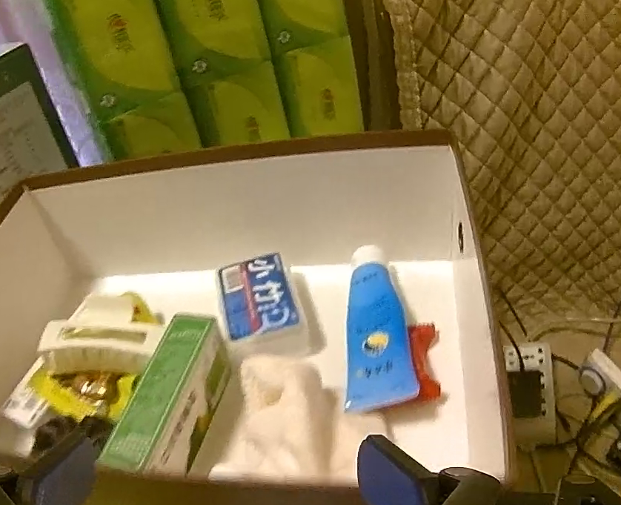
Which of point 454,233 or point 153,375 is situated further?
point 454,233

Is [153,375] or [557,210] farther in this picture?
[557,210]

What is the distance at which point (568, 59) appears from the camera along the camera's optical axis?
58.0 cm

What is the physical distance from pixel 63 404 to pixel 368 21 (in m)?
0.468

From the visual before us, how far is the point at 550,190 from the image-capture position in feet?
2.198

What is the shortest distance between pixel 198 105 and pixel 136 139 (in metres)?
0.061

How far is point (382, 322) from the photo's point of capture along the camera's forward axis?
0.362 m

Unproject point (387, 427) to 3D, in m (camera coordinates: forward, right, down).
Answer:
(0.320, 0.048, 0.103)

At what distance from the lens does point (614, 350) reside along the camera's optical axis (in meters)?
0.727

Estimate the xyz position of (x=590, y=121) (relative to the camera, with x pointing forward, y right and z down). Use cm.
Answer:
(62.1, 35.5, -16.9)

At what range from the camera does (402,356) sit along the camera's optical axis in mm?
337

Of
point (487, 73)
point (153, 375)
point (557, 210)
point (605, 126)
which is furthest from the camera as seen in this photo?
point (557, 210)

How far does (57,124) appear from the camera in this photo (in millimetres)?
510

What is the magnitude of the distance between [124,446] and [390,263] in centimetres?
24.9

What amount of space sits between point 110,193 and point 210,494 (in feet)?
0.931

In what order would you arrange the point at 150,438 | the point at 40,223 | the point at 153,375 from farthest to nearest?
the point at 40,223, the point at 153,375, the point at 150,438

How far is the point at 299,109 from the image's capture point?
1.687 ft

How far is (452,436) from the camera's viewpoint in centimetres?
31.9

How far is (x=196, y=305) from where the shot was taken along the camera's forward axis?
0.438 metres

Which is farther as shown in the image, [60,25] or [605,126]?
[605,126]

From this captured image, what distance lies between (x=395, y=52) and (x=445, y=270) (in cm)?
24.8

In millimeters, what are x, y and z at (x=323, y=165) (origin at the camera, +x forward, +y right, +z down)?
(385, 10, -60)

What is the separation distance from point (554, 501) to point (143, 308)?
0.358 m
